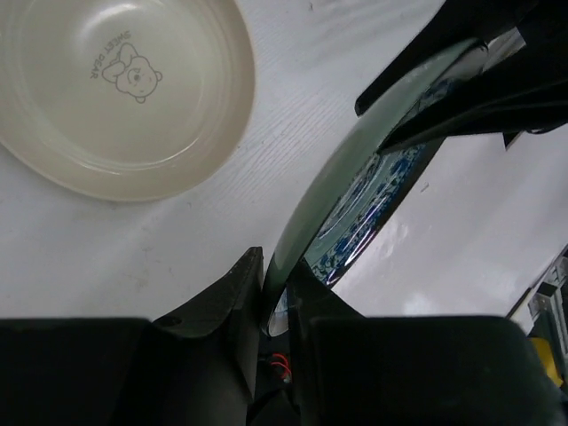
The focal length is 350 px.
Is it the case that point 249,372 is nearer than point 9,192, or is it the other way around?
point 249,372

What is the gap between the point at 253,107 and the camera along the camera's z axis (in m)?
0.300

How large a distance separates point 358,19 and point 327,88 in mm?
77

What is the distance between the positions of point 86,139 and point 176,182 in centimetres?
7.3

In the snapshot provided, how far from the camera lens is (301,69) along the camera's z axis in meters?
0.341

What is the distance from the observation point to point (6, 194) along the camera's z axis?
9.91 inches

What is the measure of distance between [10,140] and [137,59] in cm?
10.6

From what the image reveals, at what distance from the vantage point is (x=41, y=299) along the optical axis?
0.280m

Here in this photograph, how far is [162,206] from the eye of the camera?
0.310 meters

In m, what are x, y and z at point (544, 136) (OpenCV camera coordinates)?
(0.447, -0.142, 0.595)

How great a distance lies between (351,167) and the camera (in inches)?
3.95

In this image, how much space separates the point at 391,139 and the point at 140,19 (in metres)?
0.229

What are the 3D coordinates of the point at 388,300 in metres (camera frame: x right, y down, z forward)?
(0.146, 0.118, 0.498)

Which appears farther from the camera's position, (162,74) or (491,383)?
(162,74)

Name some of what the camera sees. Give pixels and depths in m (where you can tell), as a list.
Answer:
- teal patterned plate [373,186]
- round cream plate [124,98]: 0.269 m

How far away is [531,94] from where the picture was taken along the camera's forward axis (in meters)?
0.122

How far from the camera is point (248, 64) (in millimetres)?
293

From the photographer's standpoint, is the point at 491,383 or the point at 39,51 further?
the point at 39,51
